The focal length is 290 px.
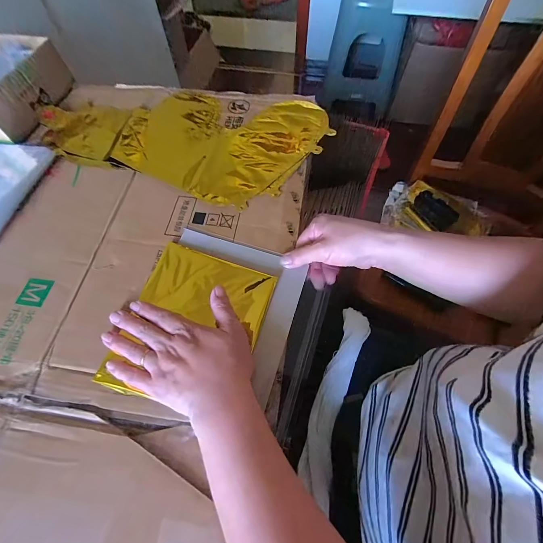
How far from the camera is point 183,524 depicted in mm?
234

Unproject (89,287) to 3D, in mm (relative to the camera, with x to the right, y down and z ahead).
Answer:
(-212, 19, 335)

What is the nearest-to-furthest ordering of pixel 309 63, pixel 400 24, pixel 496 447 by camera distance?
pixel 496 447 < pixel 400 24 < pixel 309 63

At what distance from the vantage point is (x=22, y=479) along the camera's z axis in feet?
0.829

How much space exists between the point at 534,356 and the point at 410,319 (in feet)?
1.555

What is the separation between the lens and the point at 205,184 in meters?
0.398

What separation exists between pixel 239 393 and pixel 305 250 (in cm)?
16.4

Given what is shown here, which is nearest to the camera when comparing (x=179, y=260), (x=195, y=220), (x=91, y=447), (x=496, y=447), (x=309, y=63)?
(x=496, y=447)

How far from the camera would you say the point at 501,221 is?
809mm

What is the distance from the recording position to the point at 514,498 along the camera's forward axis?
160mm

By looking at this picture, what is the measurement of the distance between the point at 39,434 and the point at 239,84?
2.029 meters

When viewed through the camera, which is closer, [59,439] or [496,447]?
[496,447]

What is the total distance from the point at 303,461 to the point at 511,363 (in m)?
0.398

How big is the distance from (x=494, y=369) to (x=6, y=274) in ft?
1.661

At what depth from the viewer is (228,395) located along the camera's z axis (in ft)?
0.754

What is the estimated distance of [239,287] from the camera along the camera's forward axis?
0.325 metres

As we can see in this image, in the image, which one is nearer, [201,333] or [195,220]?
[201,333]

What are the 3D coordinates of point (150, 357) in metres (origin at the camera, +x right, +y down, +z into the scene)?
(-0.117, 0.083, 0.277)

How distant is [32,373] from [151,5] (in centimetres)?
134.1

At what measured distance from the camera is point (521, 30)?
122.3cm

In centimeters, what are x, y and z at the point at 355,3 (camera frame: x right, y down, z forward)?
(36.8, -118.2, 126.6)

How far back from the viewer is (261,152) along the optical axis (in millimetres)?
431

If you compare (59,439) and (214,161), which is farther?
(214,161)
